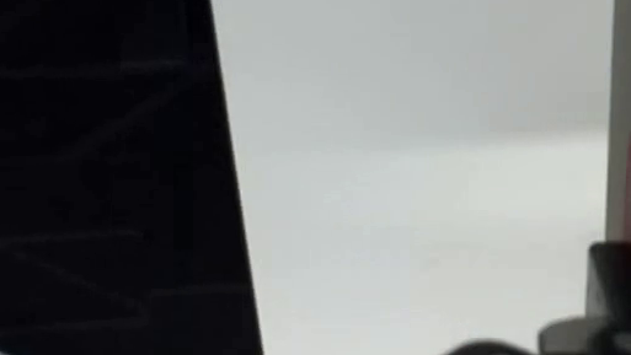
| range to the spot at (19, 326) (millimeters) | 1113 |
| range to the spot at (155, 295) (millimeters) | 1103 |
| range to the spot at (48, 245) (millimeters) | 1091 |
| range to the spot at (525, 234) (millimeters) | 320 |
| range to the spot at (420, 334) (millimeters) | 327 |
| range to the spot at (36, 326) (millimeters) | 1112 |
